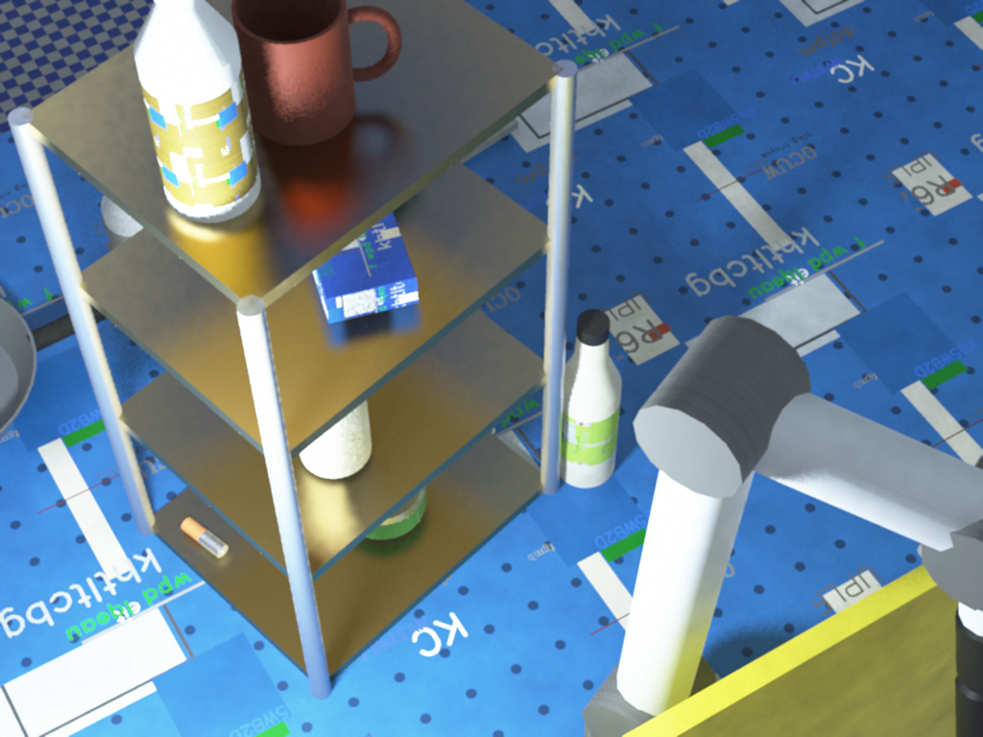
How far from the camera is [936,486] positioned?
3.936 ft

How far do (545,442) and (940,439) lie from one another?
0.415 m

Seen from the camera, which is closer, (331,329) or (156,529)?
(331,329)

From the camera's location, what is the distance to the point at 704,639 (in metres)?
1.444

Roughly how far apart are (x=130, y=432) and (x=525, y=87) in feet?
1.705

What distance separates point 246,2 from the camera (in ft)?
4.155

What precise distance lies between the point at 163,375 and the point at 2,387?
0.314 meters

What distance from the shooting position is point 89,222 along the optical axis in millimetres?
2018

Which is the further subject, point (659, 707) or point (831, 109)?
point (831, 109)

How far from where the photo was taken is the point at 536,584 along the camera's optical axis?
1745 mm

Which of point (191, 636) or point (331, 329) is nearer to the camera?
point (331, 329)

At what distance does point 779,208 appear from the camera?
202.3 centimetres

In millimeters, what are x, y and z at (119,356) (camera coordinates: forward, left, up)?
(1909, 389, 13)

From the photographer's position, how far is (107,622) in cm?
172.5

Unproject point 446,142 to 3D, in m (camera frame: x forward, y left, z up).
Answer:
(1.303, 0.032, 0.161)

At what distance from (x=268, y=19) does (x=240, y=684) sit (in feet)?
2.196

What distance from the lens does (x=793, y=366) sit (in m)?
1.179

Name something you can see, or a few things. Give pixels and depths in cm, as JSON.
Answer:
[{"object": "box", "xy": [368, 274], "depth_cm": 143.2}, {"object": "bottle", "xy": [589, 405], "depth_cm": 169.6}]
